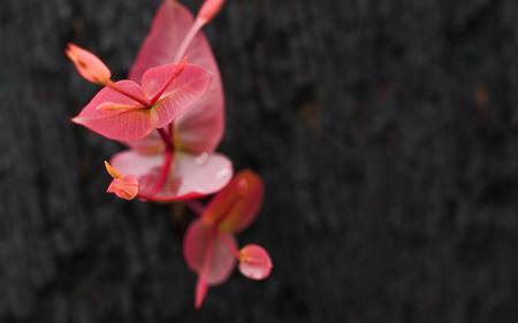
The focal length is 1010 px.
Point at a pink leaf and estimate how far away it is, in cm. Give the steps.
Pixel: (180, 175)
Opposite edges: (113, 166), (230, 177)
Span in the image = √((230 - 113)² + (177 - 166)²) = 118 px
Real span ≈ 4.4 cm
Distance from the camera = focal length · real span / span in the image = 1010 · 4.4 / 118 = 37.7 cm
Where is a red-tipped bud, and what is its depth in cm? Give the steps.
Pixel: (89, 64)
Opposite edges: (67, 47), (108, 81)
Span in the image = √((108 - 67)² + (81 - 47)²) = 53 px
Real span ≈ 1.7 cm
Distance from the camera = focal length · real span / span in the image = 1010 · 1.7 / 53 = 32.4 cm
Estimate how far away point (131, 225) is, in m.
0.44
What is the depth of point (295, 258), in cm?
45.6
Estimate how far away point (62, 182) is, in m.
0.43
